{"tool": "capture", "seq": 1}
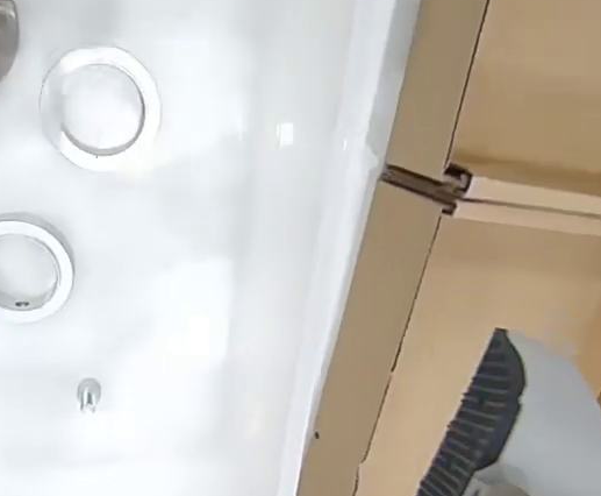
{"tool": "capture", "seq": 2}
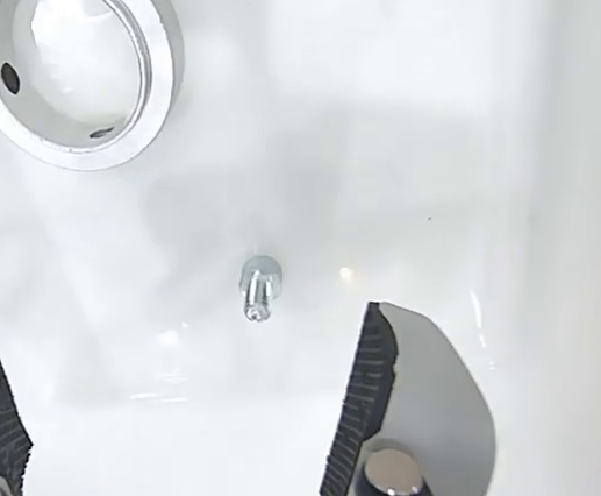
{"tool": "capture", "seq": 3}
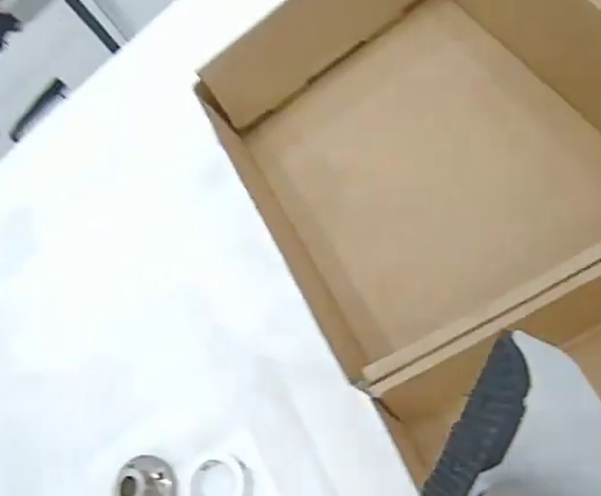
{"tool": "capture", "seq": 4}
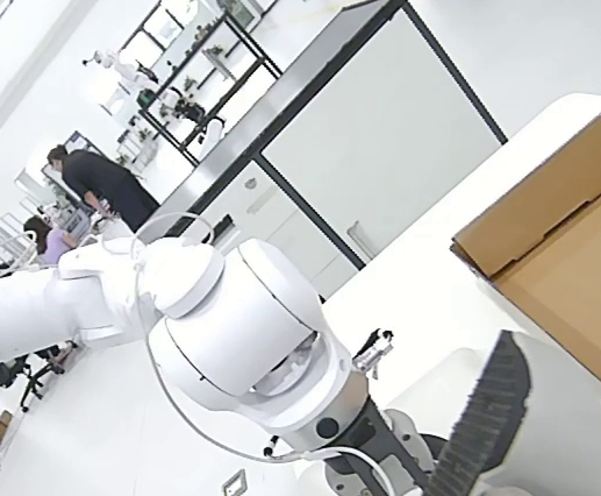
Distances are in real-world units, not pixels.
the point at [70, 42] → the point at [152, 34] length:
82 centimetres
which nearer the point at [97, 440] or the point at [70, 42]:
the point at [97, 440]
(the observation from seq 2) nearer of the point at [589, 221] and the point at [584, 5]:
the point at [584, 5]
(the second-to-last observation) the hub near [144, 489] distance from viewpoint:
37 centimetres
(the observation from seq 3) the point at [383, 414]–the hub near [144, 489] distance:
20 centimetres
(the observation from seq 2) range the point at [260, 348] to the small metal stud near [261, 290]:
3 centimetres
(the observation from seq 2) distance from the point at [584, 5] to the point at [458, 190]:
5 centimetres
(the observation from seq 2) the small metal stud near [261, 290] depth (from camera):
16 centimetres
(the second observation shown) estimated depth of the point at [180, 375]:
19 centimetres
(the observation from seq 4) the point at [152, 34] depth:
562 centimetres
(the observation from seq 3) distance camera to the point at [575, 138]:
41 centimetres
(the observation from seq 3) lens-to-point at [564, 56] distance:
42 centimetres
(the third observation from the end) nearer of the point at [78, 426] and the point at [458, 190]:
the point at [458, 190]
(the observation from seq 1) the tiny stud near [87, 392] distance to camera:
28 centimetres
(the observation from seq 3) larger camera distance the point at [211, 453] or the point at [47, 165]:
the point at [47, 165]
